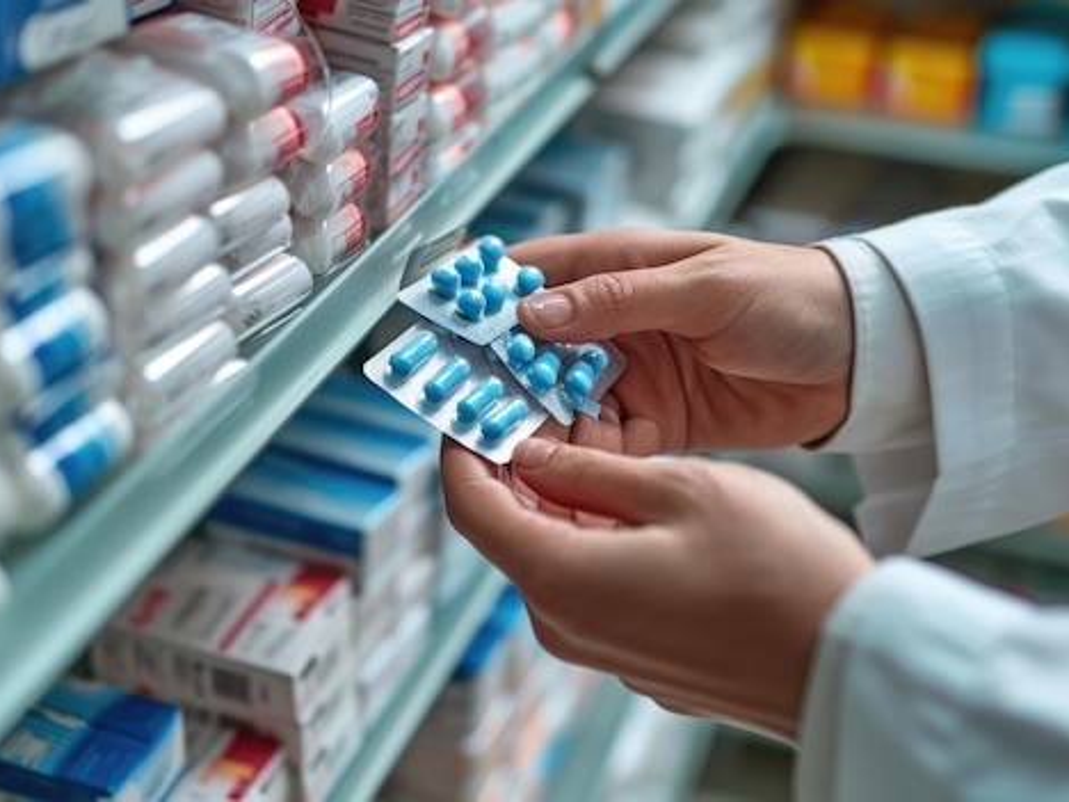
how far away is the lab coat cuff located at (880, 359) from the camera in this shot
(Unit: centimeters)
97.4 cm
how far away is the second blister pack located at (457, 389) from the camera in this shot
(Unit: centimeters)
85.4 cm
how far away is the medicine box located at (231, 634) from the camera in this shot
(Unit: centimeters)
91.8 cm
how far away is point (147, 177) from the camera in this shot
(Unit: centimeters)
69.8 cm
